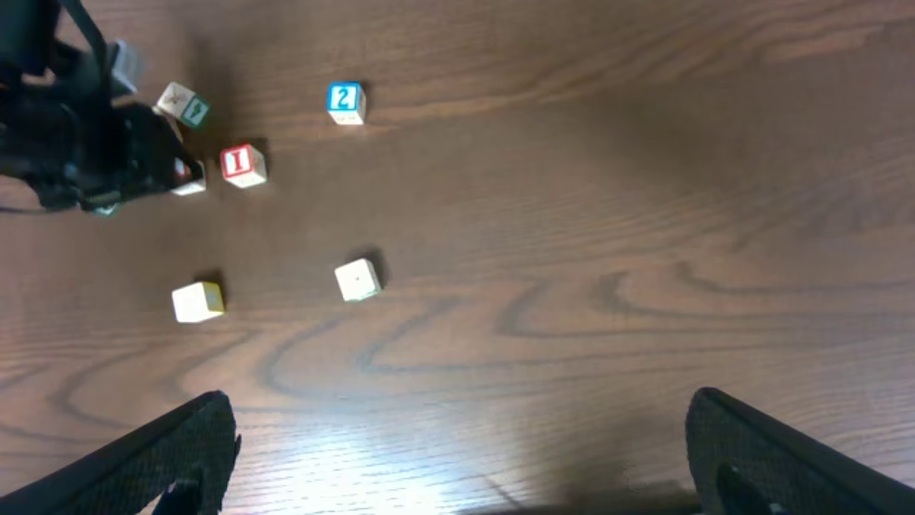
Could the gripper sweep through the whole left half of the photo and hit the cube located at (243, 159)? yes
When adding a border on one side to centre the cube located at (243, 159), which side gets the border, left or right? left
